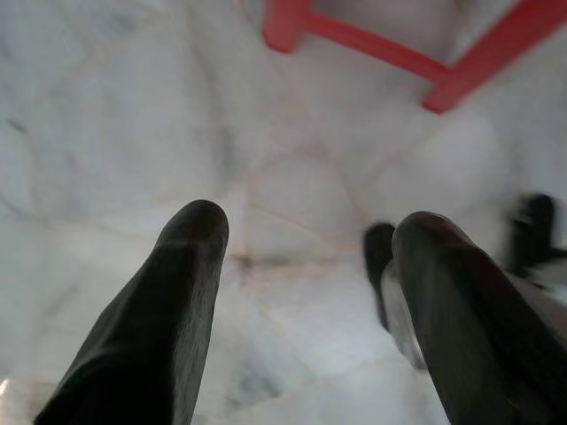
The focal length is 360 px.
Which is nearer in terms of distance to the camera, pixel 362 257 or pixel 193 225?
pixel 193 225

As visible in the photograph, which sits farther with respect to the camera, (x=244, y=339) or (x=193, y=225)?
(x=244, y=339)

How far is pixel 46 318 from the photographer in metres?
0.61

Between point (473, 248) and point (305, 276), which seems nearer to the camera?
point (473, 248)

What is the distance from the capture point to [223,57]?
1.886 feet

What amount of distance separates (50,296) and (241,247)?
34.2 cm

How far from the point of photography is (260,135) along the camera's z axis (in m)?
0.59

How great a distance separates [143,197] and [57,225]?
0.514 ft

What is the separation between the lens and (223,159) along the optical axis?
1.934 ft

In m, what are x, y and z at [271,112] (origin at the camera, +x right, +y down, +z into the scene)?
(-0.022, -0.163, 0.586)

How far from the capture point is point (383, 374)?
0.63m

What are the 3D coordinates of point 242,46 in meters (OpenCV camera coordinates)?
(-0.069, -0.267, 0.573)

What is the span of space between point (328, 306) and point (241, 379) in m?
0.20

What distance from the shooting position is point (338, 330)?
2.036 ft

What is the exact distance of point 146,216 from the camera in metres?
0.60

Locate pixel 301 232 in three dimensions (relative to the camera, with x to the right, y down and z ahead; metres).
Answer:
(0.028, 0.035, 0.605)

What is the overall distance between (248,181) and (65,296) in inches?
14.72

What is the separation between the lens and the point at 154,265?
6.9 centimetres

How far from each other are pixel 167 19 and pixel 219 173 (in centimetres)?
25.9

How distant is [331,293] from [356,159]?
0.759 ft

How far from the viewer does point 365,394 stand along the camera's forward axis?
63.4cm
